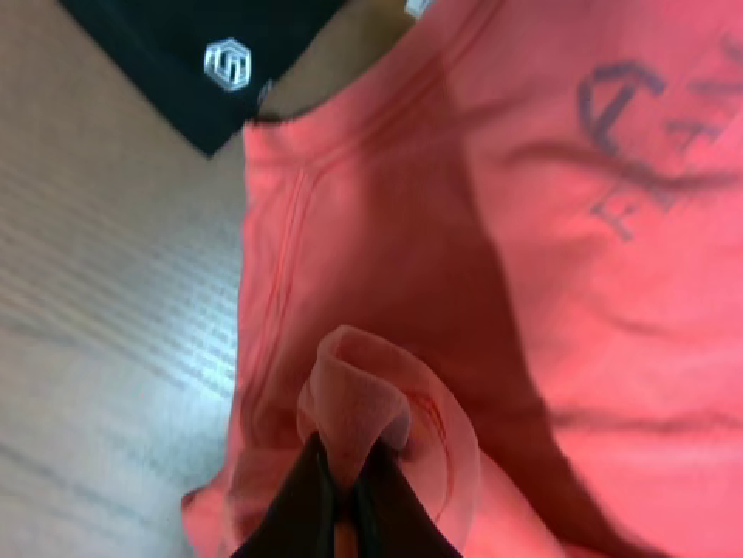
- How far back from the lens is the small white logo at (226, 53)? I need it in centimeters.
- Estimated at 19.1 cm.
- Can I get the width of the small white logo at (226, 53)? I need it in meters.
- 0.017 m wide.
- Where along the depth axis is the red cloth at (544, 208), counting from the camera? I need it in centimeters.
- I'd say 21.2 cm.
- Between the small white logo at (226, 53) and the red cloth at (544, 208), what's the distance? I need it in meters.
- They're about 0.142 m apart.
